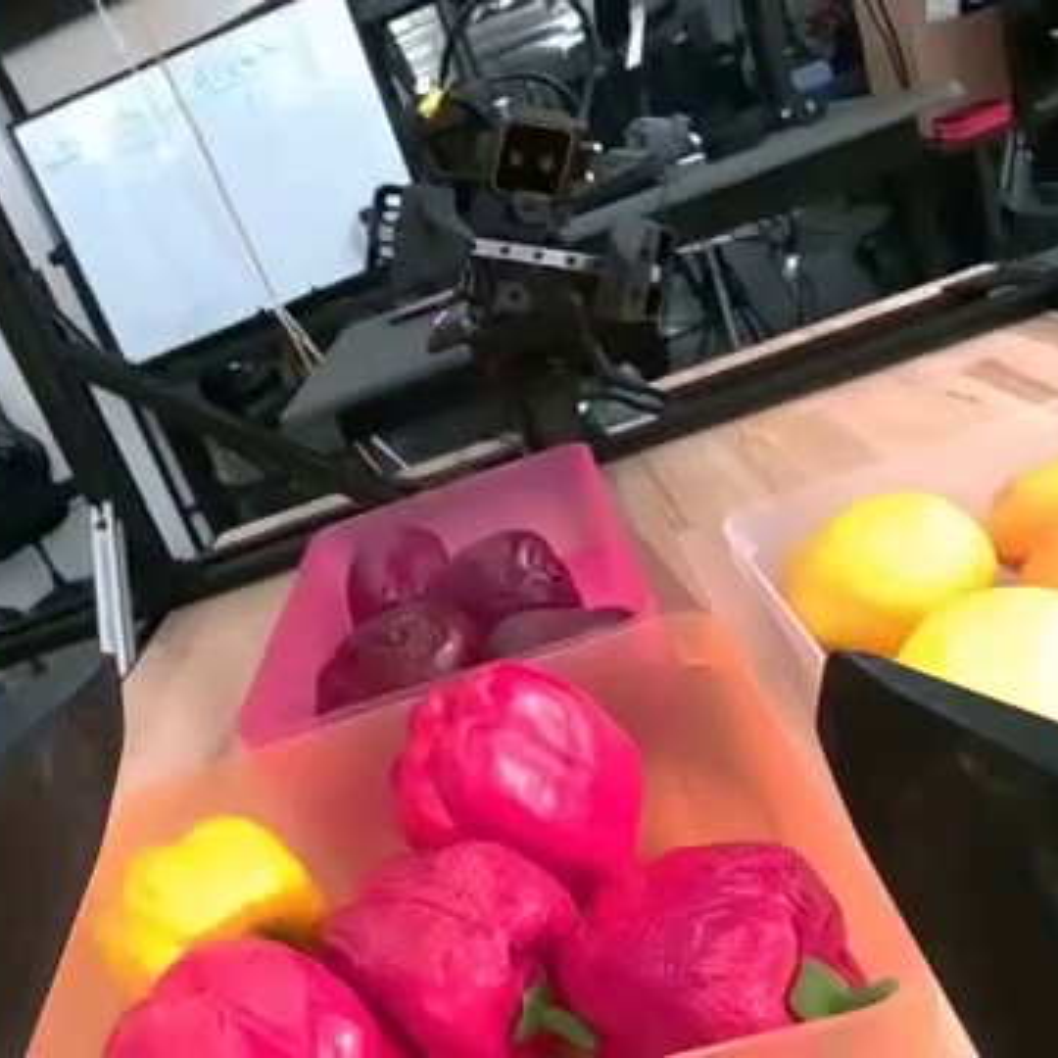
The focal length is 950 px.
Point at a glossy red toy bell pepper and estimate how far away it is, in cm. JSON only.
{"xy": [706, 959], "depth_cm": 22.8}
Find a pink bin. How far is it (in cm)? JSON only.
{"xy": [542, 495], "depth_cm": 57.8}
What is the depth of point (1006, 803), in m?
0.078
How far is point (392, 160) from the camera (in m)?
3.172
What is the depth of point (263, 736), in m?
0.412
